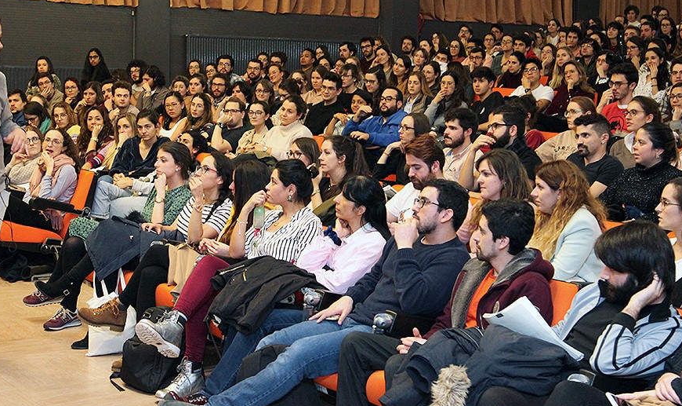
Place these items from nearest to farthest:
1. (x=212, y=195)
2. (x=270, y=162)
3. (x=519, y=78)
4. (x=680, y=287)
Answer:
(x=680, y=287), (x=212, y=195), (x=270, y=162), (x=519, y=78)

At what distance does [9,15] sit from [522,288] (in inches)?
364

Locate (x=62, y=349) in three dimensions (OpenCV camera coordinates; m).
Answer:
(-1.33, 0.70, 4.59)

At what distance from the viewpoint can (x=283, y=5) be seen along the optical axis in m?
12.2

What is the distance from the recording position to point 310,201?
4.17 m

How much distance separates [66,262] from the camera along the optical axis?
497 cm

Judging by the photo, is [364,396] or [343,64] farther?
[343,64]

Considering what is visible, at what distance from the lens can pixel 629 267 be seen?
2726 mm

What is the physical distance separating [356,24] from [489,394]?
10.5 m

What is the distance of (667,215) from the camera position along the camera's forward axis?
324cm

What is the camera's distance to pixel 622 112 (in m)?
6.46

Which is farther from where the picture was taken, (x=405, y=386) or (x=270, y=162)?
(x=270, y=162)

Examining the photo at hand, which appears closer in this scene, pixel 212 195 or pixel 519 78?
pixel 212 195

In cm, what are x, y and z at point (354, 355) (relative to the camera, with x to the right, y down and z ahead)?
(4, 49, 308)

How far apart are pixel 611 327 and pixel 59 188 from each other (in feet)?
13.1

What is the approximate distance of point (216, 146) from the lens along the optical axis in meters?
6.83

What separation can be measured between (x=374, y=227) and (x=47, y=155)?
2.86 metres

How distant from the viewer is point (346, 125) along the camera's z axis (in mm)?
7000

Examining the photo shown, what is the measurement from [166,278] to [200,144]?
1.59m

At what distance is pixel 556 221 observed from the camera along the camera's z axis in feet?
11.9

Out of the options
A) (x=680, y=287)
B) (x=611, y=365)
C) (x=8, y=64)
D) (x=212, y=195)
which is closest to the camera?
(x=611, y=365)

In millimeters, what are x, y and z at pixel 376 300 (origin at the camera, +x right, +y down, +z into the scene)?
(127, 346, 3423)

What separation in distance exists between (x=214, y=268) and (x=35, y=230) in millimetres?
2470
